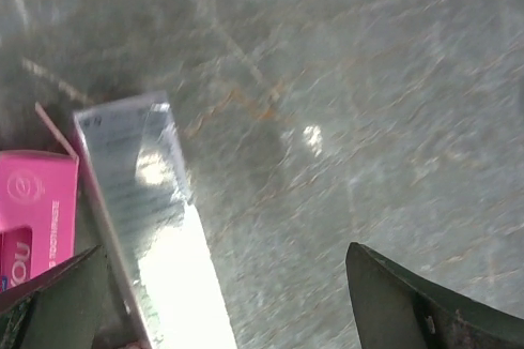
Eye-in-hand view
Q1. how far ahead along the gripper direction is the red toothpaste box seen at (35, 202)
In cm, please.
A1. That'd be 3.5 centimeters.

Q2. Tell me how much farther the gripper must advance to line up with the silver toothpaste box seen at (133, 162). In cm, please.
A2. 5.8 centimeters.

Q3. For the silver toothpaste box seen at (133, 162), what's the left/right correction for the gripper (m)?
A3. Around 0.043 meters to the left.

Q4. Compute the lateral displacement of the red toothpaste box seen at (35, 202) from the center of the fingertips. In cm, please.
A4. Roughly 8.2 centimeters to the left.

